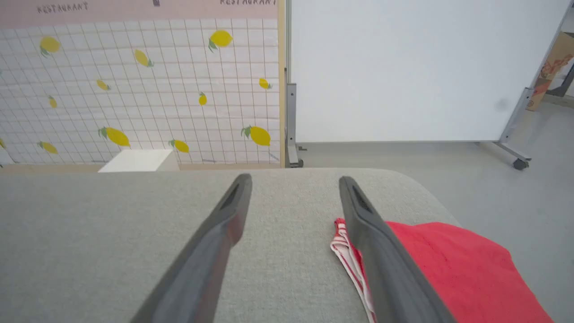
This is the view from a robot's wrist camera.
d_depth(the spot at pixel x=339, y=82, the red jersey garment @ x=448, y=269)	73 cm.
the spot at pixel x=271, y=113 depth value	86 cm.
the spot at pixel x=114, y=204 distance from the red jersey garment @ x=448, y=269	46 cm.
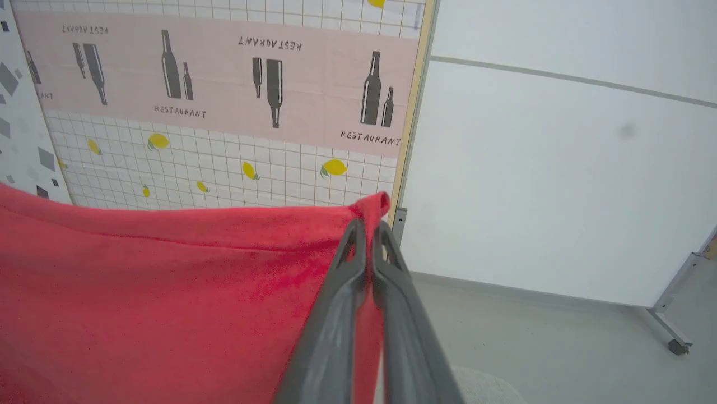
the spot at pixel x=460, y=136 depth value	91 cm.
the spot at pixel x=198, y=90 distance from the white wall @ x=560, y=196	121 cm.
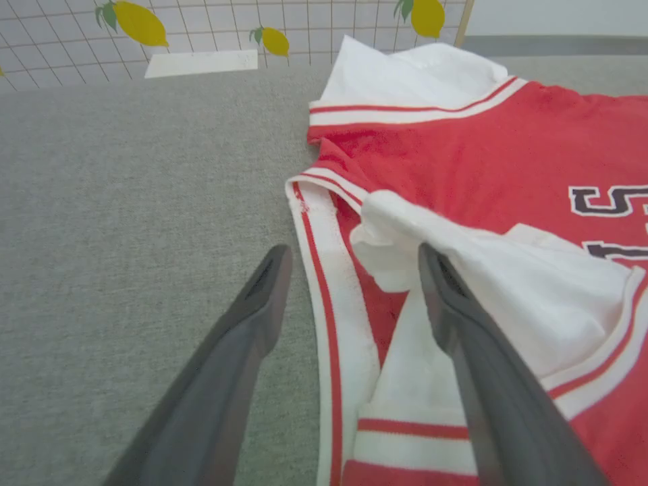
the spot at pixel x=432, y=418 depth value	11 cm.
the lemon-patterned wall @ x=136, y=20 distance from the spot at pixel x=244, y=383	79 cm.
